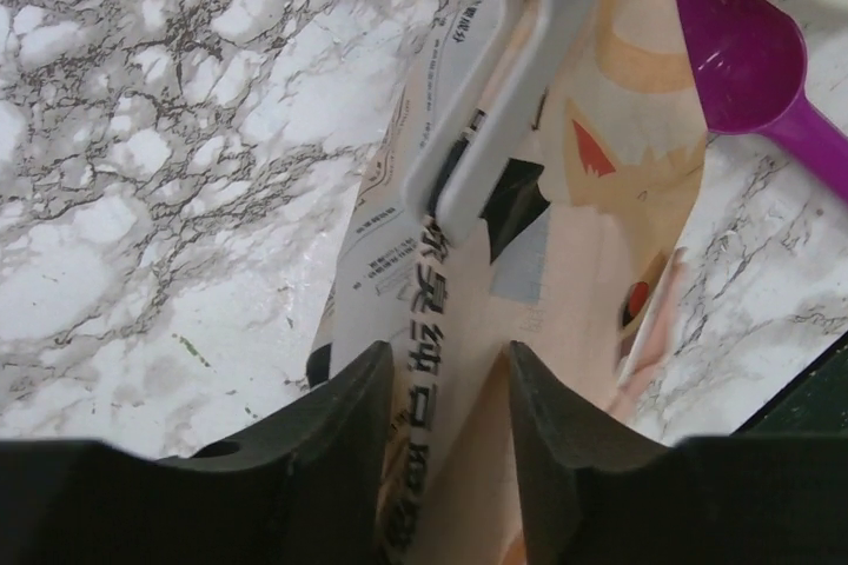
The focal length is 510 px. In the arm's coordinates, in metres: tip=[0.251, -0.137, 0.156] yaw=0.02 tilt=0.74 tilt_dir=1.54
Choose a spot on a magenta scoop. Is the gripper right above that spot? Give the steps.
Magenta scoop: at (746, 44)
Spot straight below the gripper: (449, 352)
Gap right in the picture ≈ 0.148 m
Gap up in the picture ≈ 0.125 m
Picture right, in the arm's axes = (cos(yaw), sin(yaw)) = (cos(0.02), sin(0.02)) = (1.000, 0.020)
Picture up, in the arm's axes = (-sin(yaw), cos(yaw)) = (-0.020, 1.000)
Move = gap right × picture right + gap up × picture up = 0.148 × (1.000, 0.020) + 0.125 × (-0.020, 1.000) = (0.145, 0.128) m
Target = tip + move = (0.251, -0.137) + (0.145, 0.128) = (0.396, -0.009) m
Length of the move = √(0.145² + 0.128²) = 0.193 m
Lined up (within 0.02 m)? 0.193 ≥ 0.02, so no
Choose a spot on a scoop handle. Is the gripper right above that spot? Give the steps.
Scoop handle: at (805, 132)
Spot straight below the gripper: (449, 352)
Gap right in the picture ≈ 0.176 m
Gap up in the picture ≈ 0.082 m
Picture right, in the arm's axes = (cos(yaw), sin(yaw)) = (cos(0.02), sin(0.02)) = (1.000, 0.020)
Picture up, in the arm's axes = (-sin(yaw), cos(yaw)) = (-0.020, 1.000)
Move = gap right × picture right + gap up × picture up = 0.176 × (1.000, 0.020) + 0.082 × (-0.020, 1.000) = (0.174, 0.086) m
Target = tip + move = (0.251, -0.137) + (0.174, 0.086) = (0.425, -0.051) m
Length of the move = √(0.174² + 0.086²) = 0.194 m
Lined up (within 0.02 m)? 0.194 ≥ 0.02, so no
